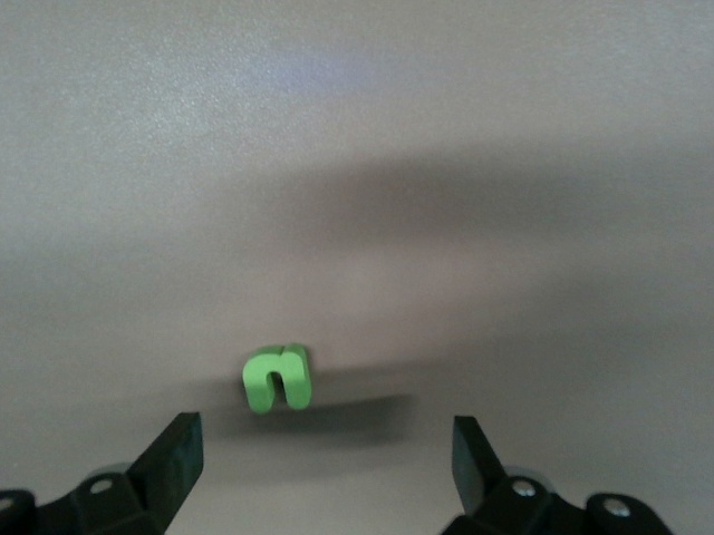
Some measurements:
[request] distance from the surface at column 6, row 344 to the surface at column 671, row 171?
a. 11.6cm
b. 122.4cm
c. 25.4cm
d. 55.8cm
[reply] c
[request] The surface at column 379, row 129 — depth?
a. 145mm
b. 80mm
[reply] a
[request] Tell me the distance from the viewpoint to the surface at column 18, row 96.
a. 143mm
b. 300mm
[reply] a
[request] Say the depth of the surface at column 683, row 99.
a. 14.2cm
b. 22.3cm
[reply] a
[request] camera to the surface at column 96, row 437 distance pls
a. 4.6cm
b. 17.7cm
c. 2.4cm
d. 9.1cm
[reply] b
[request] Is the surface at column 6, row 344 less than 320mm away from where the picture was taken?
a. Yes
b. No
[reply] a
